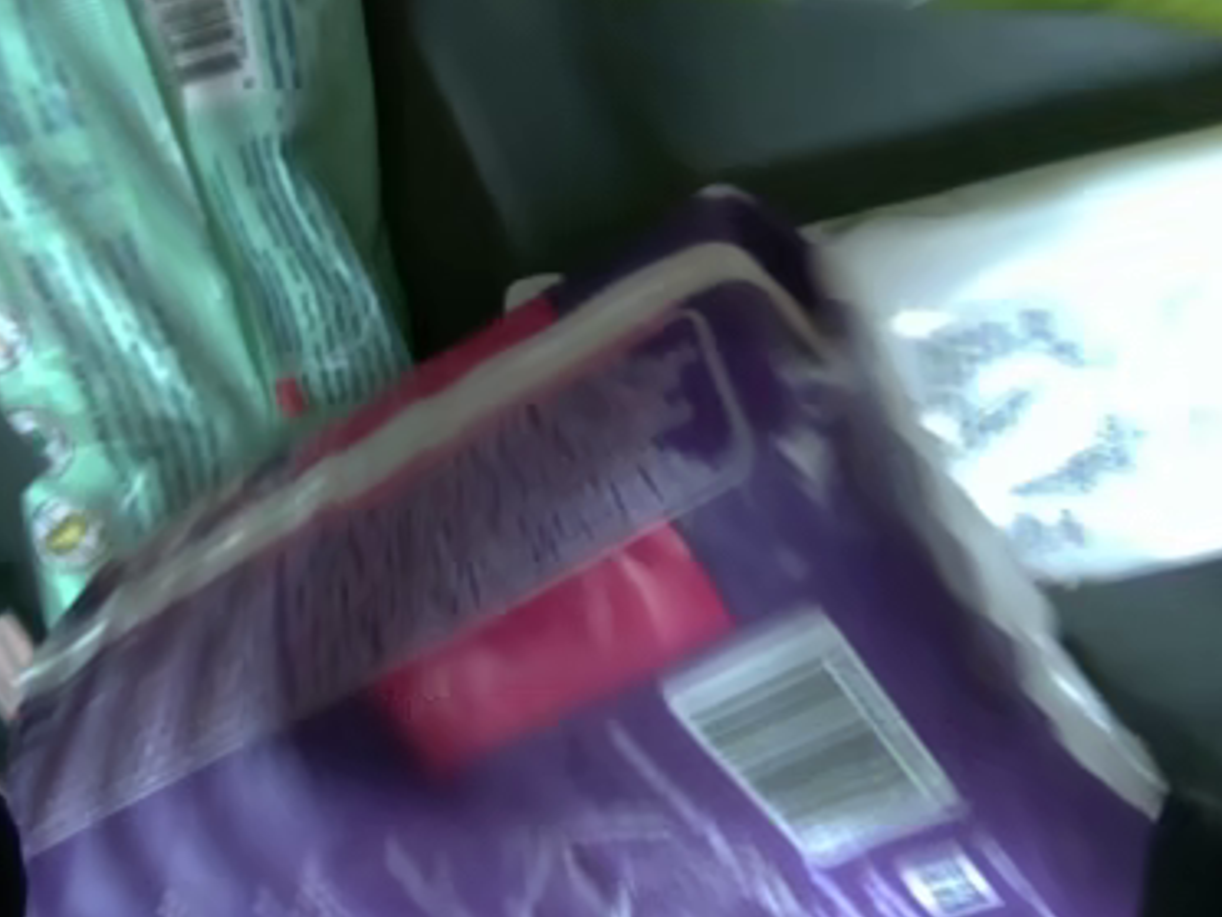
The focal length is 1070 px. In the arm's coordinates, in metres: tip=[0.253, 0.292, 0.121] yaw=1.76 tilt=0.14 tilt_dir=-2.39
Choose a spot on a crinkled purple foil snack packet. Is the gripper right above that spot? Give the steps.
Crinkled purple foil snack packet: at (546, 754)
Where the gripper would land: (567, 752)
Gap right in the picture ≈ -0.002 m
Gap up in the picture ≈ -0.001 m
Picture right, in the arm's axes = (cos(yaw), sin(yaw)) = (cos(1.76), sin(1.76)) = (-0.188, 0.982)
Picture up, in the arm's axes = (-sin(yaw), cos(yaw)) = (-0.982, -0.188)
Move = gap right · picture right + gap up · picture up = -0.002 · (-0.188, 0.982) + (-0.001) · (-0.982, -0.188) = (0.001, -0.002) m
Target = tip + move = (0.253, 0.292) + (0.001, -0.002) = (0.254, 0.290) m
Length of the move = √(0.001² + (-0.002)²) = 0.002 m
Lined up (within 0.02 m)? 0.002 < 0.02, so yes
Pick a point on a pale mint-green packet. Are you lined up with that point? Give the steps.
Pale mint-green packet: at (93, 27)
Where the gripper would land: (567, 752)
Gap right in the picture ≈ -0.074 m
Gap up in the picture ≈ 0.073 m
Picture right, in the arm's axes = (cos(yaw), sin(yaw)) = (cos(1.76), sin(1.76)) = (-0.188, 0.982)
Picture up, in the arm's axes = (-sin(yaw), cos(yaw)) = (-0.982, -0.188)
Move = gap right · picture right + gap up · picture up = -0.074 · (-0.188, 0.982) + 0.073 · (-0.982, -0.188) = (-0.058, -0.086) m
Target = tip + move = (0.253, 0.292) + (-0.058, -0.086) = (0.195, 0.206) m
Length of the move = √((-0.058)² + (-0.086)²) = 0.104 m
Lined up (within 0.02 m)? 0.104 ≥ 0.02, so no
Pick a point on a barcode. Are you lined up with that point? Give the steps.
Barcode: at (780, 705)
Where the gripper would land: (567, 752)
Gap right in the picture ≈ 0.021 m
Gap up in the picture ≈ 0.007 m
Picture right, in the arm's axes = (cos(yaw), sin(yaw)) = (cos(1.76), sin(1.76)) = (-0.188, 0.982)
Picture up, in the arm's axes = (-sin(yaw), cos(yaw)) = (-0.982, -0.188)
Move = gap right · picture right + gap up · picture up = 0.021 · (-0.188, 0.982) + 0.007 · (-0.982, -0.188) = (-0.011, 0.019) m
Target = tip + move = (0.253, 0.292) + (-0.011, 0.019) = (0.242, 0.311) m
Length of the move = √((-0.011)² + 0.019²) = 0.022 m
Lined up (within 0.02 m)? 0.022 ≥ 0.02, so no
